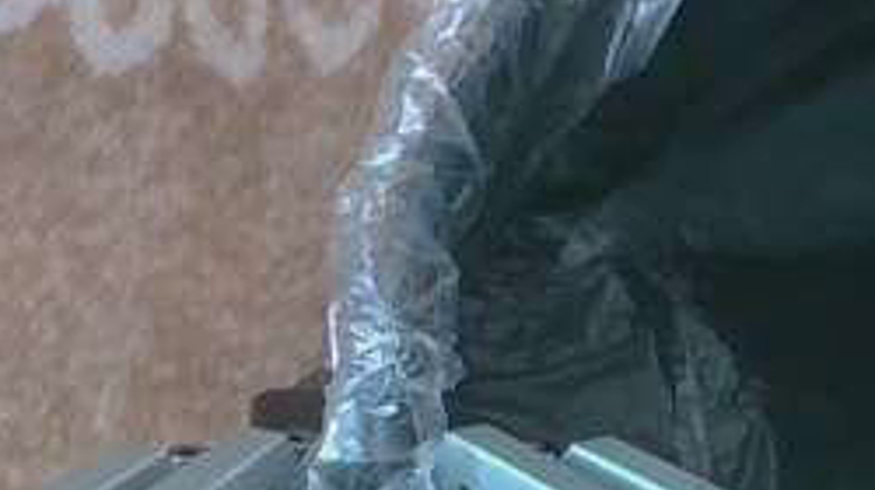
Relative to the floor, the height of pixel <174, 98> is 0 centimeters.
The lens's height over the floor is 46 centimeters.
